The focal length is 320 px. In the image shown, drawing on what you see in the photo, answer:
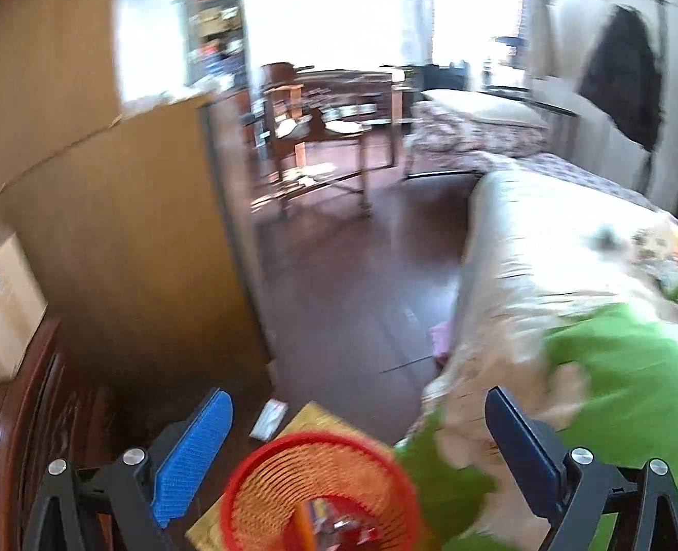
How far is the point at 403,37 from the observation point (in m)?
2.83

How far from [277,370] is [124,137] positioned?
2.258 feet

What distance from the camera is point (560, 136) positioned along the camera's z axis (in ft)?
5.30

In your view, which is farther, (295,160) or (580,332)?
(295,160)

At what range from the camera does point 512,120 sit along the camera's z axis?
4.636 feet

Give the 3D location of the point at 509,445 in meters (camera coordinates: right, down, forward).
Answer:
(0.052, 0.052, 0.077)

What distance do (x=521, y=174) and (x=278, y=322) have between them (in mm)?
809

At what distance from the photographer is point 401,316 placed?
97.6cm

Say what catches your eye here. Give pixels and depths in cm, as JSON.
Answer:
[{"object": "red basket", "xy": [256, 548], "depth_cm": 27.4}]

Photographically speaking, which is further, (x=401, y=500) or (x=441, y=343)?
(x=441, y=343)

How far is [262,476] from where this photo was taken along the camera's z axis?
327 millimetres

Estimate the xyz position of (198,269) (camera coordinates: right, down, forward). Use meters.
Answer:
(-0.262, -0.015, 0.550)

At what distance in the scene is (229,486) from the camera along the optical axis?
0.28 metres

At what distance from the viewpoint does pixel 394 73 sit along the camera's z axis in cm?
186.8

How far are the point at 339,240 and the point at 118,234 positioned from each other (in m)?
1.01

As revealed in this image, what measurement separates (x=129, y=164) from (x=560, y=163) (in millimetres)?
1909

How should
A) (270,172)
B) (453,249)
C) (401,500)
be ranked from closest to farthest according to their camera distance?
(401,500) < (453,249) < (270,172)

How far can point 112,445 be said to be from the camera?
484 millimetres
